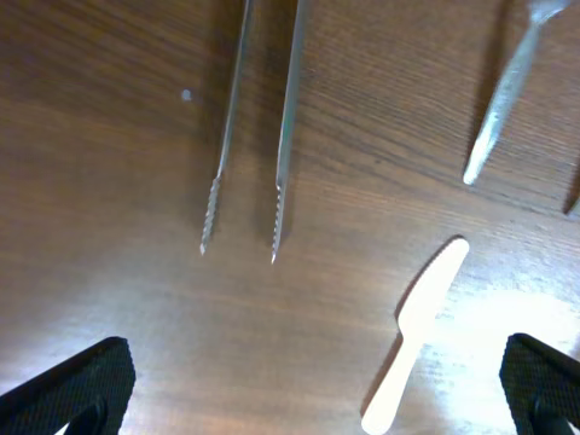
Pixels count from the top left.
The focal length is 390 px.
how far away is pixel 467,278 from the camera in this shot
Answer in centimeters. 25.1 centimeters
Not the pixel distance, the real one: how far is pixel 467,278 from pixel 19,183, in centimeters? 27.4 centimeters
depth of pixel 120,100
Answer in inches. 8.2 inches
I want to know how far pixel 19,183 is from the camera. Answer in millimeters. 227 millimeters
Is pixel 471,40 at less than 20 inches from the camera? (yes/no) yes
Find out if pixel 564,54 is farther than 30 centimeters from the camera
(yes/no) no
